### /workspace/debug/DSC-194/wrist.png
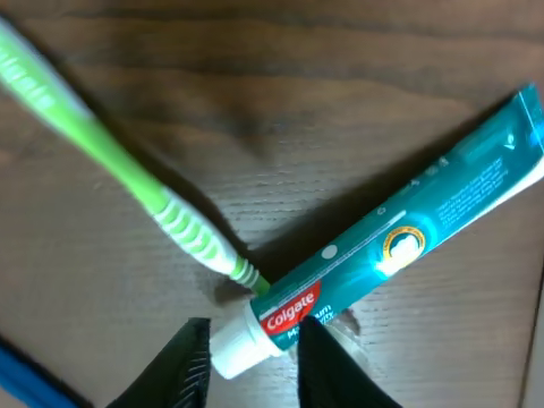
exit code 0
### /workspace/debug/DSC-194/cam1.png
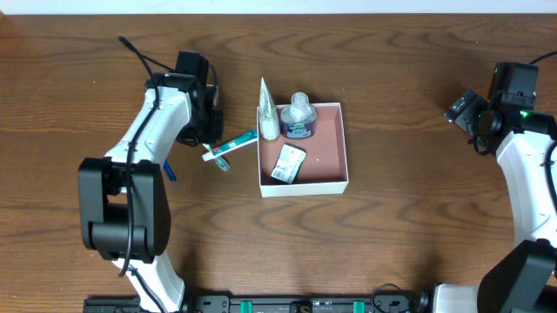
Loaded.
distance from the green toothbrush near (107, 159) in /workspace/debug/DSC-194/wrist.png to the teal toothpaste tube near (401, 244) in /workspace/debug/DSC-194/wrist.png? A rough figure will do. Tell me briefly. Somewhere around 10 cm.
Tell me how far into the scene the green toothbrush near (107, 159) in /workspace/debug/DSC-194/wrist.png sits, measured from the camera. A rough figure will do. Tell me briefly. 12 cm.
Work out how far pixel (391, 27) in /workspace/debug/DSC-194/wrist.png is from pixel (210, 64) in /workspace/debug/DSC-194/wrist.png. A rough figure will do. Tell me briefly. Best guess: 6 cm.
